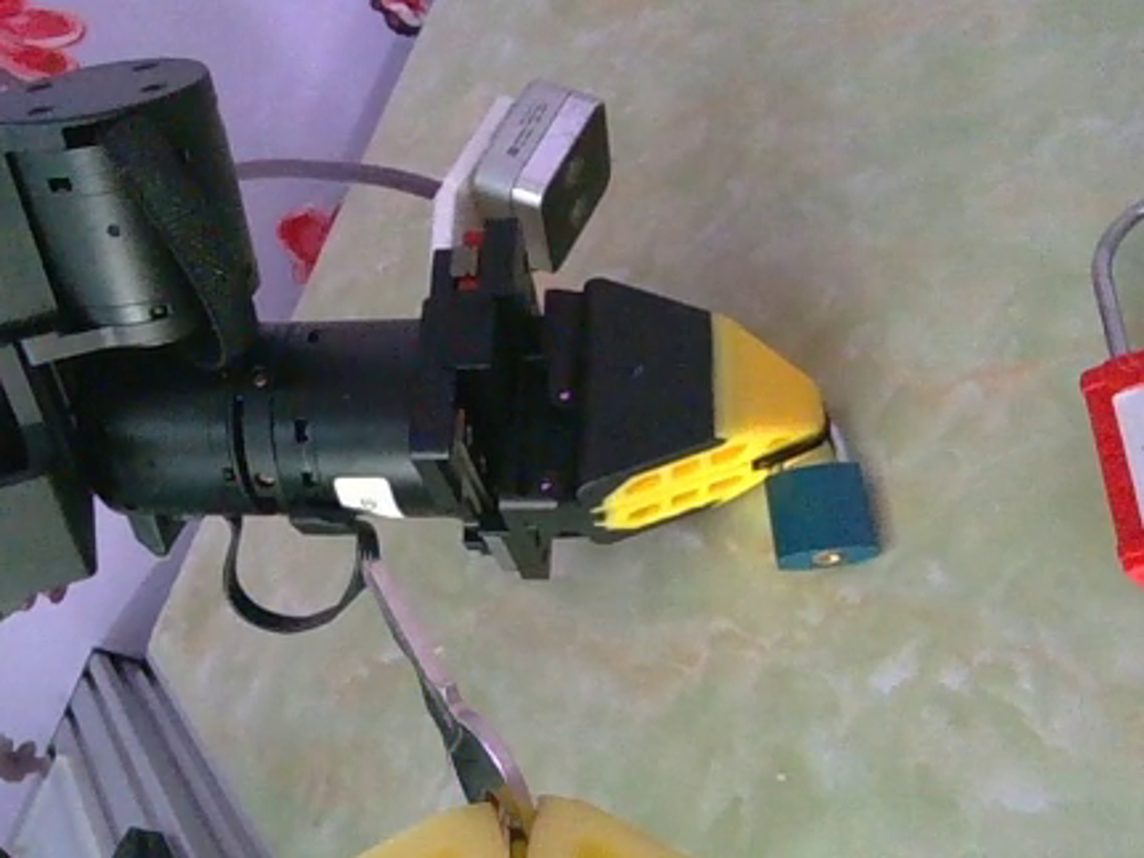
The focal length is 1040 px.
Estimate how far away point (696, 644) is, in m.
0.29
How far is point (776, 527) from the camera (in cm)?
26.8
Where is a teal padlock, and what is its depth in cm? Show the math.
Pixel: (821, 500)
Edge pixels: (772, 510), (868, 489)
Span in the image = √((868 − 772)² + (510 − 489)²) = 98 px
True span ≈ 2.4 cm
Distance = focal length × true span / span in the image = 1040 × 2.4 / 98 = 25.5 cm
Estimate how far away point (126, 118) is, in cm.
23.3
